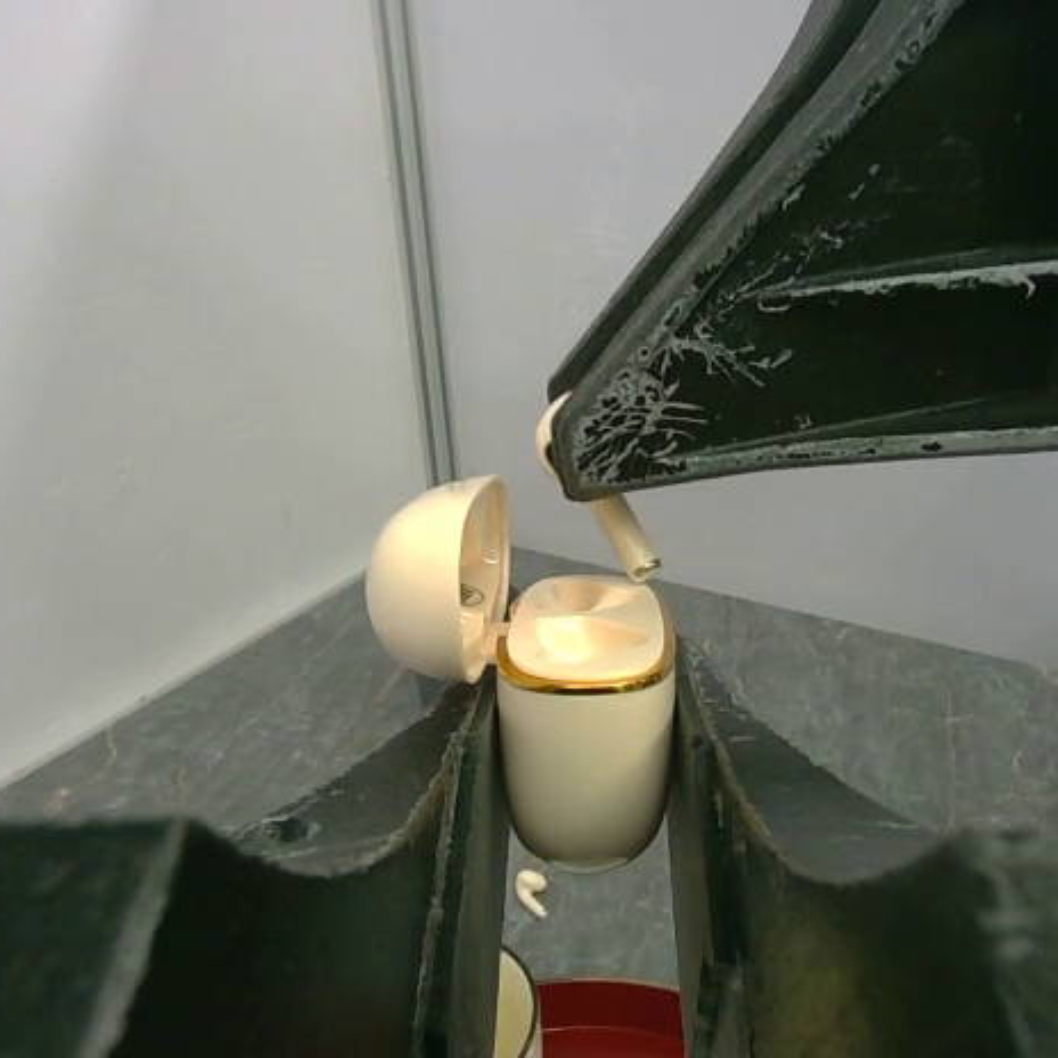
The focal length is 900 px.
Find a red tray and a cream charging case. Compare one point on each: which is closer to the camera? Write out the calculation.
Red tray: pixel (614, 1031), depth ≈ 44.2 cm
Cream charging case: pixel (582, 650), depth ≈ 11.1 cm
Comparison: 11.1 < 44.2
Closer: cream charging case
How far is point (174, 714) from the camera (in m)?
0.711
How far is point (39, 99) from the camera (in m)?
0.600
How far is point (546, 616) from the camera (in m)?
0.121
